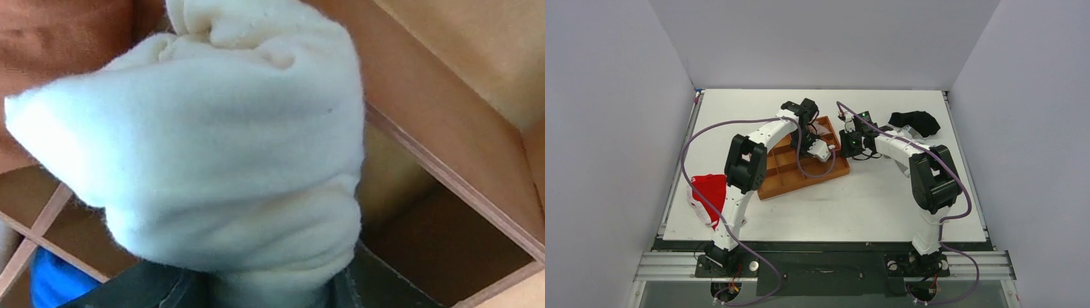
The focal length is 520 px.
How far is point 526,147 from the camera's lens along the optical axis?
0.446 feet

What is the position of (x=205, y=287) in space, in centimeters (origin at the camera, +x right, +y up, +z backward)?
(-1.2, -2.4, -9.2)

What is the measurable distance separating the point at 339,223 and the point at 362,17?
0.181ft

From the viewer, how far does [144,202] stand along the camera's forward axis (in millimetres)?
78

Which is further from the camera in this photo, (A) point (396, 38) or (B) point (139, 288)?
(A) point (396, 38)

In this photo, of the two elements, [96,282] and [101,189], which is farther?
[96,282]

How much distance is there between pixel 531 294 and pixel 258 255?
0.123 meters

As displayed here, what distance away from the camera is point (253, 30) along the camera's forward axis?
7.8 centimetres

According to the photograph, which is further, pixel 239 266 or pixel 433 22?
pixel 433 22

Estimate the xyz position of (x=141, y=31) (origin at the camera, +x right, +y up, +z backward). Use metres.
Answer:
(-0.036, 0.034, -0.144)

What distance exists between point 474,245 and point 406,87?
0.047 m

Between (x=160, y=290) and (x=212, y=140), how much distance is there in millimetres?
28

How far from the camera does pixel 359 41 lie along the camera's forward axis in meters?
0.112

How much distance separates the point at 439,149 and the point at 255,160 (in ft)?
0.148

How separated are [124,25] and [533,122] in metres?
0.114

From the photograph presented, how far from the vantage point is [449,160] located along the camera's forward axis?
103 millimetres

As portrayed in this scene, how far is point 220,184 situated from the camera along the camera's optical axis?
0.077 m

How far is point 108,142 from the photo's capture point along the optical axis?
0.242ft

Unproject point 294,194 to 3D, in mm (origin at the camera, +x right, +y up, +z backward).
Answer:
(4, -6, -83)

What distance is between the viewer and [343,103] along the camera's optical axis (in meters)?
0.077

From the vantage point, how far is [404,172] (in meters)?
0.157
